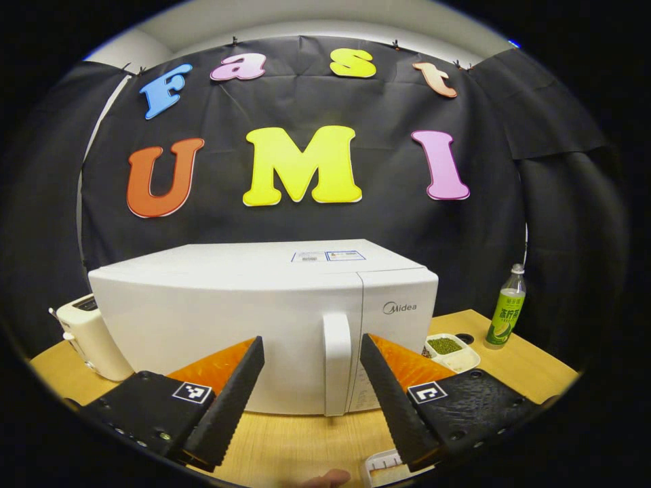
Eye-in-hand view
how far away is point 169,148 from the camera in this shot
49.8 cm
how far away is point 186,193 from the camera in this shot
51.9 cm
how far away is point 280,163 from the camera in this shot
55.6 cm
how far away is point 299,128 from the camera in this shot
55.5 cm
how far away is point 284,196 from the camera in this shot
56.3 cm
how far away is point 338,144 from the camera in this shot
56.7 cm
